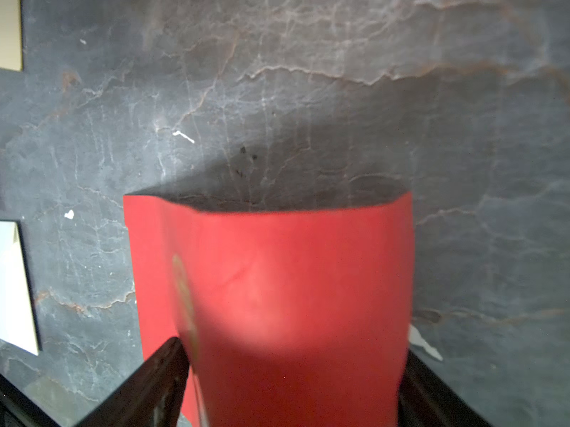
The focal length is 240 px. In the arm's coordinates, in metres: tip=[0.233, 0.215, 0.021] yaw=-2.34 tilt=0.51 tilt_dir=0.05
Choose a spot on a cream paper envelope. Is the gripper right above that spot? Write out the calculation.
Cream paper envelope: pixel (2, 279)
Spot straight below the gripper: (299, 326)
Offset right in the image ≈ -0.287 m
Offset up in the image ≈ -0.024 m, ignoring height (the point only appears above the landing spot because of the viewpoint)
Image right, in the arm's axes = (cos(yaw), sin(yaw)) = (cos(-2.34), sin(-2.34)) = (-0.696, -0.718)
Image up, in the arm's axes = (-sin(yaw), cos(yaw)) = (0.718, -0.696)
Move = offset right × image right + offset up × image up = -0.287 × (-0.696, -0.718) + (-0.024) × (0.718, -0.696) = (0.183, 0.223) m
New position = tip + move = (0.233, 0.215) + (0.183, 0.223) = (0.416, 0.438) m
Length of the move = √(0.183² + 0.223²) = 0.288 m
Lined up (within 0.02 m)? 0.288 ≥ 0.02, so no
